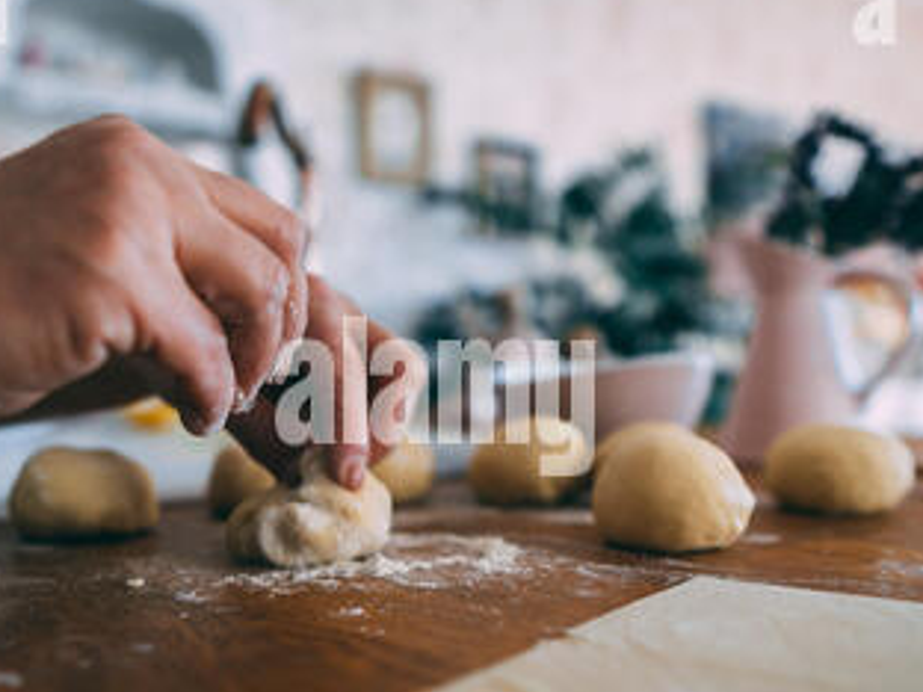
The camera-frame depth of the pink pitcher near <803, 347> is 0.942 meters.
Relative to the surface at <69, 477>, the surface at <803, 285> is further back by 0.268 meters.
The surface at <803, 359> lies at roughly 0.942 meters from the camera.
